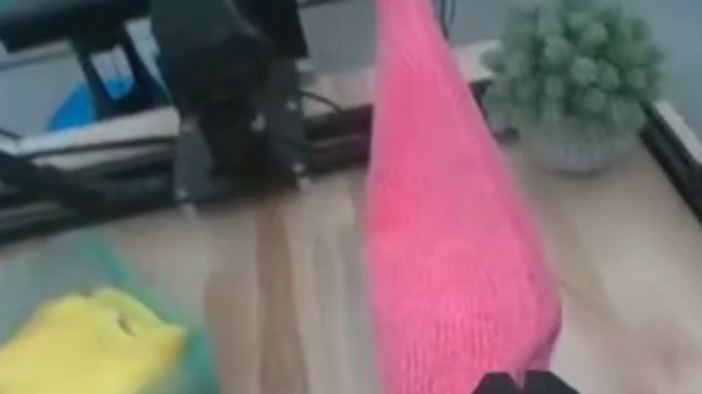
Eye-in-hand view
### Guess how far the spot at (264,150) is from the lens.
~67.8 cm

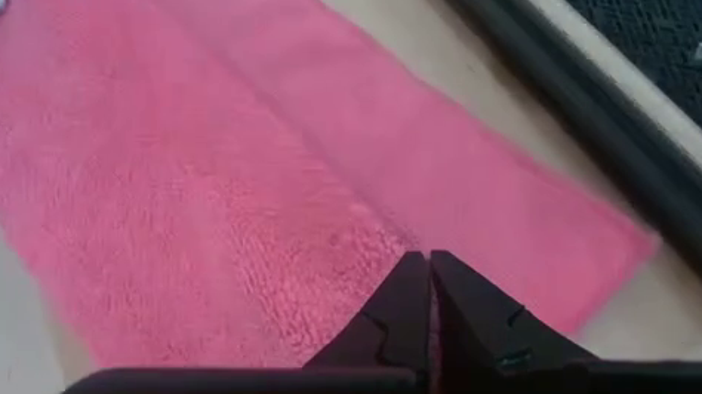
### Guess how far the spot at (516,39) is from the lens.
~20.7 cm

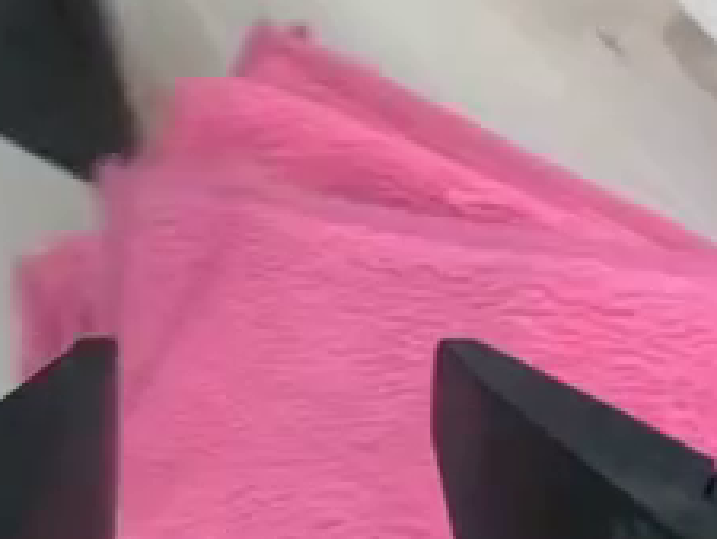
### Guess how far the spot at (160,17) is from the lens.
~24.5 cm

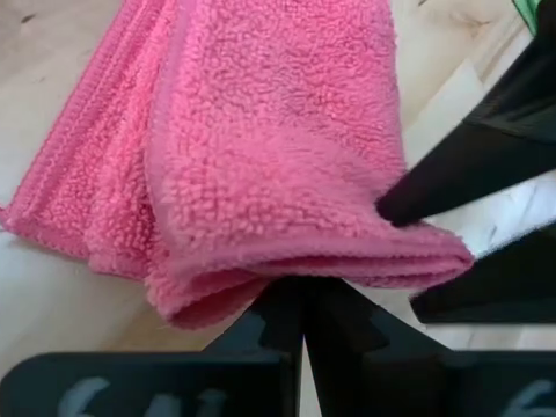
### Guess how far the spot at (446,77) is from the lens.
~22.4 cm

